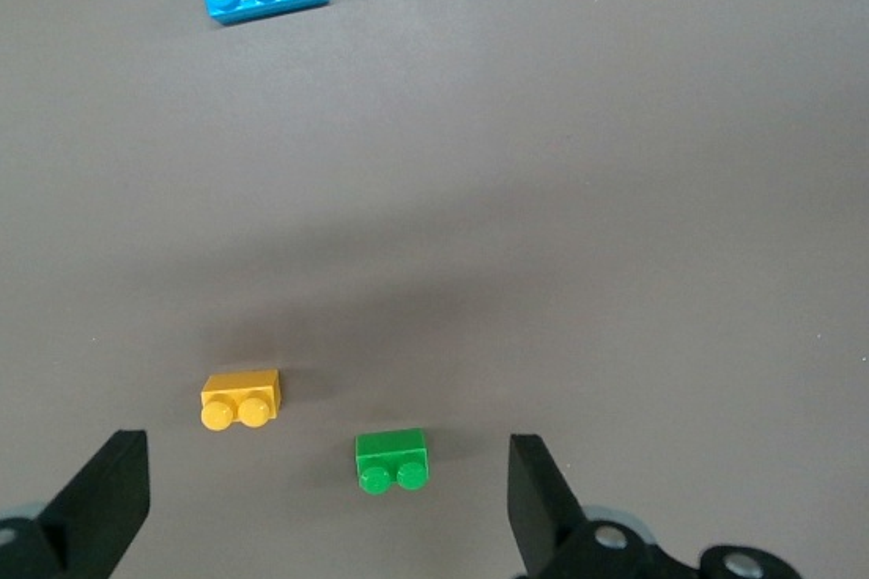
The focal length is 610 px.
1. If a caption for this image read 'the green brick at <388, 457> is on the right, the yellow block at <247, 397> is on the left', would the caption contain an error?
no
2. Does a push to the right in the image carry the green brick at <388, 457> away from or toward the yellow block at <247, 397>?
away from
